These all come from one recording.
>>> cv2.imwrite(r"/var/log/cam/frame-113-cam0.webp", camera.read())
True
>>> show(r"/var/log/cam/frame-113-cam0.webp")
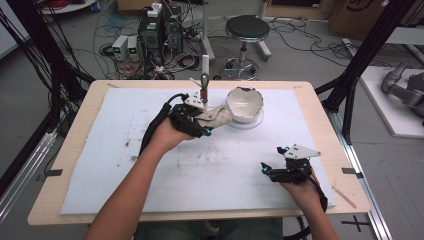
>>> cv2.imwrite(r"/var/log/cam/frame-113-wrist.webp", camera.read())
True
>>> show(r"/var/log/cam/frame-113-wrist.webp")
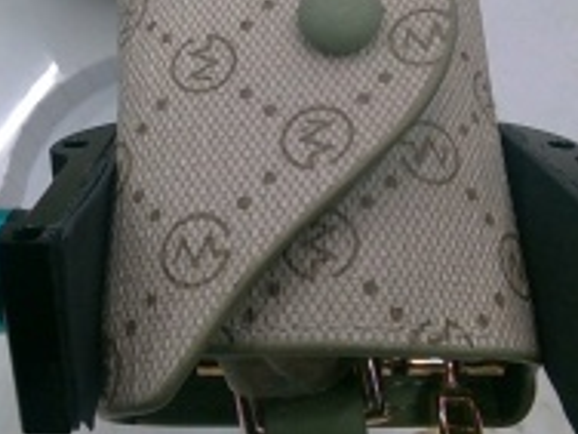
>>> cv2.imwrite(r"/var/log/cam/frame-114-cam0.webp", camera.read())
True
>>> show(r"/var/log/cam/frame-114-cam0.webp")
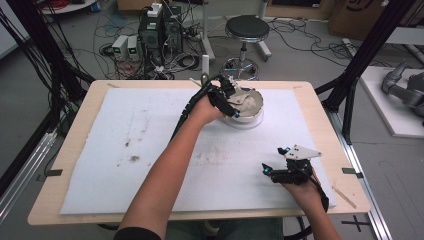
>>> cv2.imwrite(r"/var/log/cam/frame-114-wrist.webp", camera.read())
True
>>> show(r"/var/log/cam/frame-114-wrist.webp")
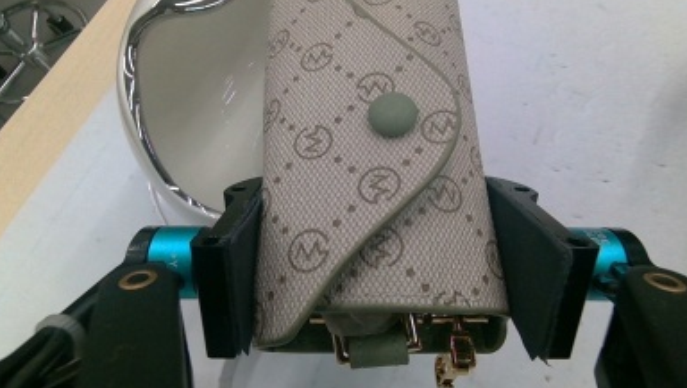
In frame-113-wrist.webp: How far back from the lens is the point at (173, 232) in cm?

The camera is 8.3 centimetres from the point at (173, 232).

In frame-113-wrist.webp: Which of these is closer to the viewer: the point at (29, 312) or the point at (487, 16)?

The point at (29, 312).

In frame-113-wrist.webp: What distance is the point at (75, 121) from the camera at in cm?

About 24.9 centimetres.

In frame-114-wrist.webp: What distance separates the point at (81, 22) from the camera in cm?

Looks like 110.3 centimetres.

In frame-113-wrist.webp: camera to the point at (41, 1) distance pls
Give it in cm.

Maybe 25.5 centimetres.

